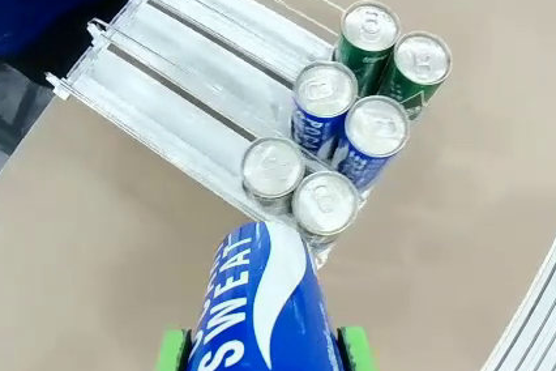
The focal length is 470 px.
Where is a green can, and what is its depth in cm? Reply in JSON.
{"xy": [371, 30], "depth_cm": 37.9}
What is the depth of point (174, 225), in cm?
50.3
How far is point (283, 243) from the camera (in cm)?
18.1
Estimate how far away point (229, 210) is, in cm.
50.4
